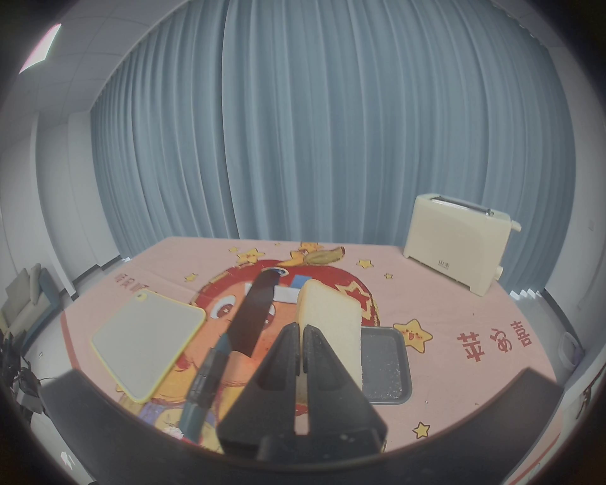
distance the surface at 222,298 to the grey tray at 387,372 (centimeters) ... 30.4
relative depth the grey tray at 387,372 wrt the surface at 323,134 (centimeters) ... -60.7
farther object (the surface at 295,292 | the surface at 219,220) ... surface at 219,220
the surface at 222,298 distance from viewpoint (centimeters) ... 29.8
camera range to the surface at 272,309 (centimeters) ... 27.0
